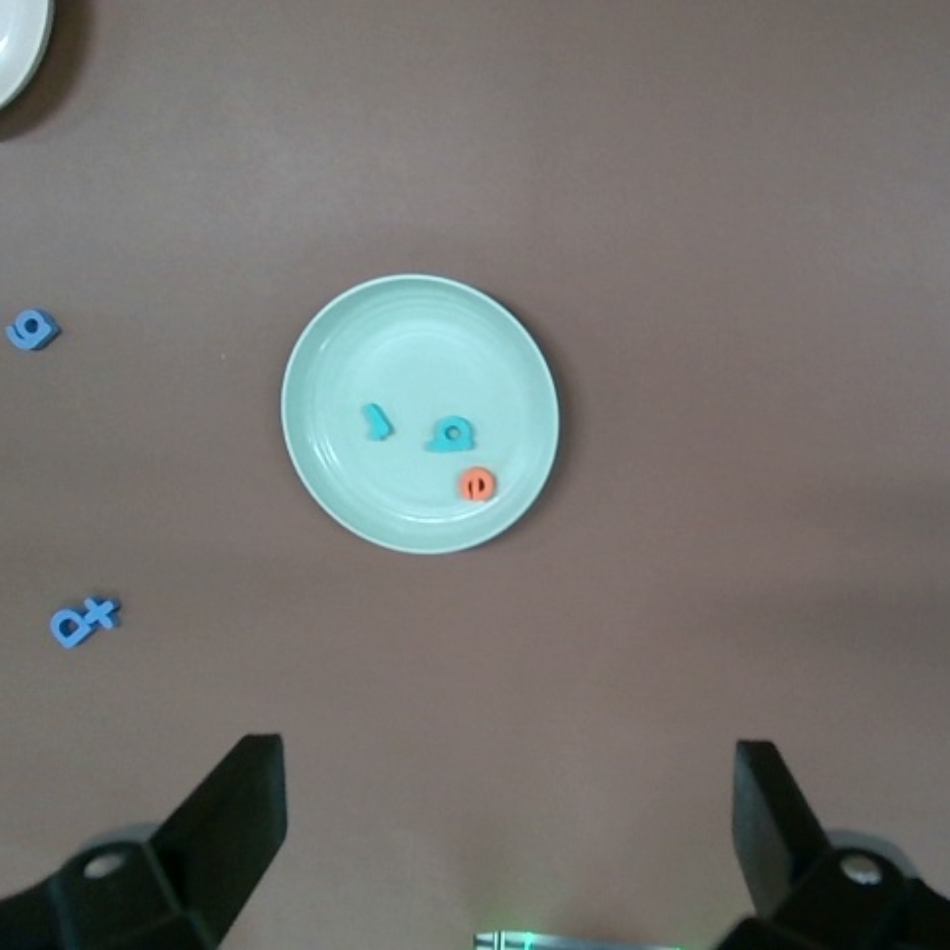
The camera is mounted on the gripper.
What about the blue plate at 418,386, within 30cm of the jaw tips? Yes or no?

no

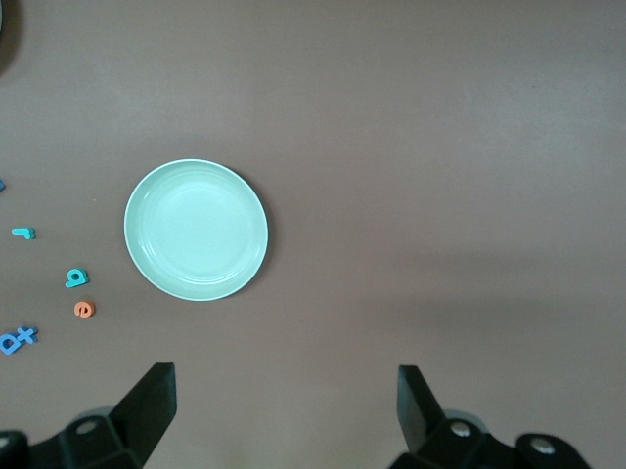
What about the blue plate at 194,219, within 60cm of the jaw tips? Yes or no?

yes

